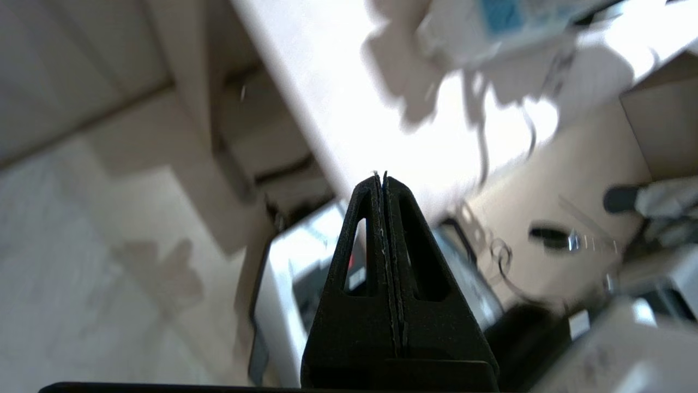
What's the distance to point (79, 319) from the camera position (cm)? Round it. Answer: 76 cm
What's the distance to point (34, 373) from the camera position (cm)? Round it. Answer: 73 cm
What's the distance to point (25, 193) from the camera position (cm)? Round it. Answer: 73 cm
What's the distance to point (584, 162) from the camera position (cm)? Round it. Answer: 142 cm
What's the distance to point (461, 313) from the camera position (cm)? Round it. Answer: 8 cm
What's the distance to point (183, 368) from the camera position (cm)? Round it. Answer: 90 cm
What's the camera's distance to point (168, 131) (cm)? Round it. Answer: 83 cm
